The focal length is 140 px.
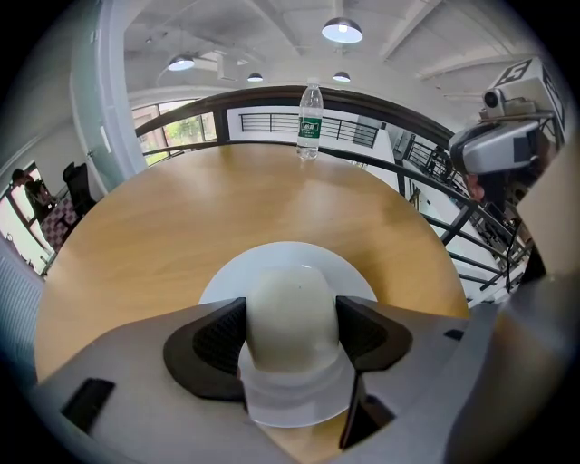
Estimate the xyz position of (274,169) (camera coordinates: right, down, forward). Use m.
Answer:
(-0.037, -0.149, 0.313)

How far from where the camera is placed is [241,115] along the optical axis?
4.92m

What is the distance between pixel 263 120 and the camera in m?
4.86

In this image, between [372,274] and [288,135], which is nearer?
[372,274]

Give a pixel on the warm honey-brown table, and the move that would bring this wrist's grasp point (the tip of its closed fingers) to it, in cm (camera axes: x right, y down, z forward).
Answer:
(163,217), offset (-21.8, -7.6, 7.0)

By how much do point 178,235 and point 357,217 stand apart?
263 mm

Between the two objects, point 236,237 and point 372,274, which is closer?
point 372,274

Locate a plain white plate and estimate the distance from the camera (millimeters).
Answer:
(238, 271), 119 millimeters

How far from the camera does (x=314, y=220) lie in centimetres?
18.7

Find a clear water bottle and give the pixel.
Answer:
(310,126)

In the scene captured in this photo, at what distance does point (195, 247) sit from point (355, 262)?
7.38 inches

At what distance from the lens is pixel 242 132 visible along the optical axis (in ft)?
17.50

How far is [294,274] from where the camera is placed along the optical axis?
0.09m

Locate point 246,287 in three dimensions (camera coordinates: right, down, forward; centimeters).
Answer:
(-3.8, 4.9, 11.1)

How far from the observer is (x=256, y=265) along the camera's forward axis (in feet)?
0.41

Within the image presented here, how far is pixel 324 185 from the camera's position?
0.27 meters

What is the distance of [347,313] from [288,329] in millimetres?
35

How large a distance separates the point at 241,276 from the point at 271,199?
0.14 m

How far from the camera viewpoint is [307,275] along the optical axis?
90 millimetres

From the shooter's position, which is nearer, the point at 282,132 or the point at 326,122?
the point at 326,122
